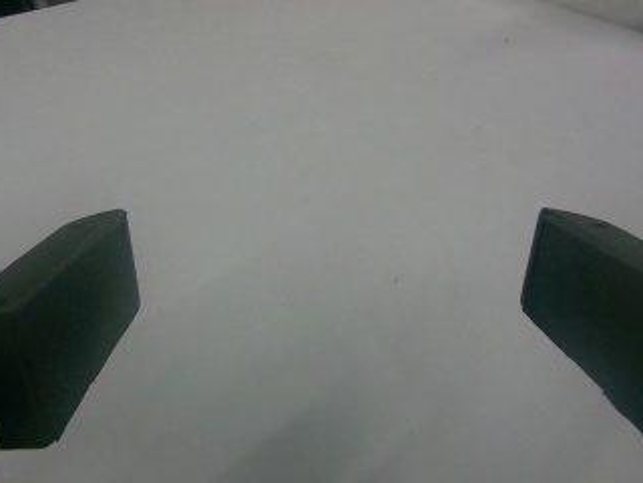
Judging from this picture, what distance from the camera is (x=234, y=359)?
14.5cm

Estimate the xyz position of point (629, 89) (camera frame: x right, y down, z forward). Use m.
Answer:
(0.202, -0.100, 0.293)

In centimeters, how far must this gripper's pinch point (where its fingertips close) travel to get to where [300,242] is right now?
7.6

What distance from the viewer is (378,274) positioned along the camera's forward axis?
0.569ft

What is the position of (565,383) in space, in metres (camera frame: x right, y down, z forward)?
(0.080, 0.046, 0.146)

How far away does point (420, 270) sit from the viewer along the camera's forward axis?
176 millimetres

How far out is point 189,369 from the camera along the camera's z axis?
0.141 meters

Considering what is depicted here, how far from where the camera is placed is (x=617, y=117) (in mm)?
268

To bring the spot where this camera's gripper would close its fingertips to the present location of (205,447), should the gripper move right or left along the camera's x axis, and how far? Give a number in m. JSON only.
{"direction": "left", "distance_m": 0.033}

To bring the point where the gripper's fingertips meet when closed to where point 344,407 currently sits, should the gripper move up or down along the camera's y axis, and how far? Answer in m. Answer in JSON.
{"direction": "down", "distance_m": 0.056}

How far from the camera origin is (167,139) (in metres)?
0.231

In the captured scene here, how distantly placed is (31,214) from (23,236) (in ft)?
0.047

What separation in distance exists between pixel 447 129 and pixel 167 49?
8.11 inches

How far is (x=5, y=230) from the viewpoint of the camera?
180mm

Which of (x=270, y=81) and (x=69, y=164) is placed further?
(x=270, y=81)

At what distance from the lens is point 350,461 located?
0.125m

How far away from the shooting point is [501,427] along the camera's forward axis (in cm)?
13.4

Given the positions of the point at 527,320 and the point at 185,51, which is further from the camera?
the point at 185,51

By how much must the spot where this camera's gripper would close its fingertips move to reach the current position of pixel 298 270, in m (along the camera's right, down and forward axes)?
(-0.009, 0.016, 0.065)

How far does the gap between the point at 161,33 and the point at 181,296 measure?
10.12 inches

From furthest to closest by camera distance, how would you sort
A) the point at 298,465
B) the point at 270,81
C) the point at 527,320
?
1. the point at 270,81
2. the point at 527,320
3. the point at 298,465

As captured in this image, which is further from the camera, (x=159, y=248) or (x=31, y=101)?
(x=31, y=101)

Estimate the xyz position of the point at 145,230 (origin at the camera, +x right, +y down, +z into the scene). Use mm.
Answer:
(-76, -5, 184)

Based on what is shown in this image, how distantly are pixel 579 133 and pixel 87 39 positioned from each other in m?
0.341

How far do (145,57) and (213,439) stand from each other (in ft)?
0.890

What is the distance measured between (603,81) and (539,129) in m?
0.090

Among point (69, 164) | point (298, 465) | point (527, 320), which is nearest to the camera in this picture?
point (298, 465)
